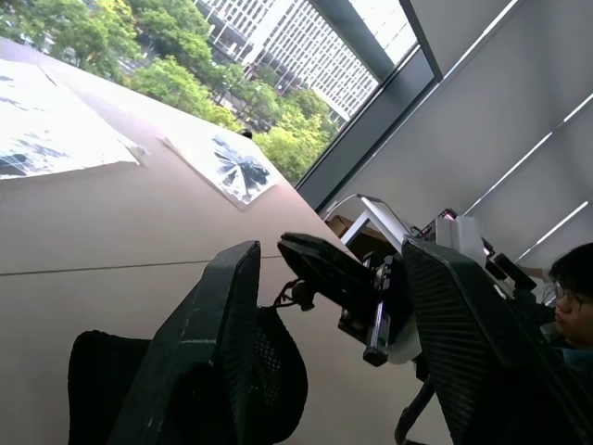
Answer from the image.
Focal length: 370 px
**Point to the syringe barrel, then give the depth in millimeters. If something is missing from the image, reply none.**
none

**Find the distance between point (161,127) and the camera.**
599 mm

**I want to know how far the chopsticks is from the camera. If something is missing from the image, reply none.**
none

